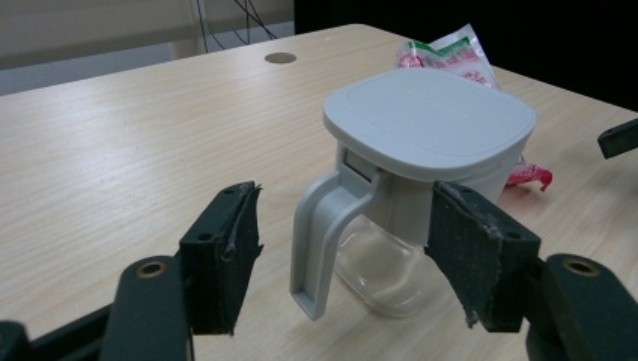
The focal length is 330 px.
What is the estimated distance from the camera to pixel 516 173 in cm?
25.7

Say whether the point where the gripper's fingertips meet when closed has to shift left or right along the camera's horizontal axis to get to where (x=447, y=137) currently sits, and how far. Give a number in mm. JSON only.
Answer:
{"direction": "right", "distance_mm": 39}

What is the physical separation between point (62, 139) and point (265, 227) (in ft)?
0.782

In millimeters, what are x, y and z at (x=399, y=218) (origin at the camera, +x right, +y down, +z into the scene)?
(34, 16, 138)

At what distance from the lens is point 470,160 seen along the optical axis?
3.69 inches

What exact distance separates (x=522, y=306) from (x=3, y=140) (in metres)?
0.427

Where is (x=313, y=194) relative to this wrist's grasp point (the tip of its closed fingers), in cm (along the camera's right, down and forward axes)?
(-1.2, -0.2, 1.8)

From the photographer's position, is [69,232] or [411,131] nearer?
[411,131]

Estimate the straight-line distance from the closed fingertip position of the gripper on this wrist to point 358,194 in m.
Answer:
0.018

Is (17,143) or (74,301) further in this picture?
(17,143)

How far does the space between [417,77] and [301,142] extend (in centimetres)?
17.7

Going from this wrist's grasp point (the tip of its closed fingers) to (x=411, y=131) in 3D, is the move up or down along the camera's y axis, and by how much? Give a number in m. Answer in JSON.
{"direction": "up", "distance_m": 0.027}

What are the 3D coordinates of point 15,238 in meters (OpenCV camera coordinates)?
(-0.207, 0.039, 0.221)

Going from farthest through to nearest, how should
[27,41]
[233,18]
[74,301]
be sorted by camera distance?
[233,18], [27,41], [74,301]

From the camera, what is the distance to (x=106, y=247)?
0.218 m

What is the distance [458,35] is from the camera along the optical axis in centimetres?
37.1

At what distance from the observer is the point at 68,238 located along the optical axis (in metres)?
0.223

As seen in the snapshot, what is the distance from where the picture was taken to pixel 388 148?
11.7cm

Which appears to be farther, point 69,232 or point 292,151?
point 292,151

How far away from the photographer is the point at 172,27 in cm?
134.9

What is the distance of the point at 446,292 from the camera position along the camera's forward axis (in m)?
0.200

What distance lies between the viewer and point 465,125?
0.131 meters

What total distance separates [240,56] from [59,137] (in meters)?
0.284

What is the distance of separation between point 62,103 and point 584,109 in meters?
0.634

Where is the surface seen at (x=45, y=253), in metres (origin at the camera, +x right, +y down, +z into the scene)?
(-0.179, 0.048, 0.212)

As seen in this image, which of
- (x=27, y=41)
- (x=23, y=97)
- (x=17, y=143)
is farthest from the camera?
(x=27, y=41)

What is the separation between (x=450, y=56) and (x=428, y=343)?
30.5cm
